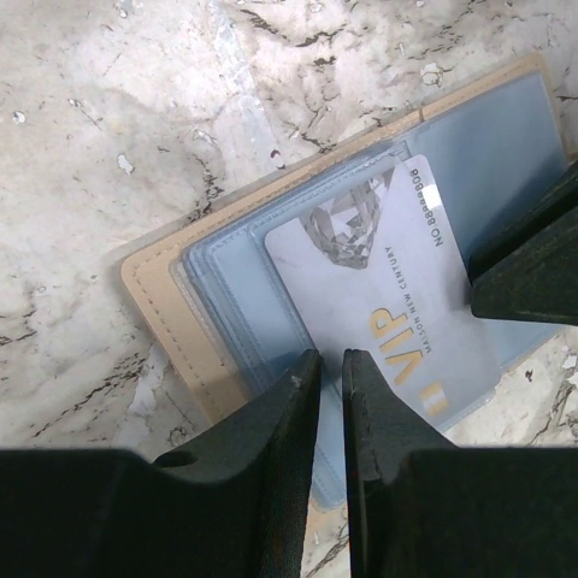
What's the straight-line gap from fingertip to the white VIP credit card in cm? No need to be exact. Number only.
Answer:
3
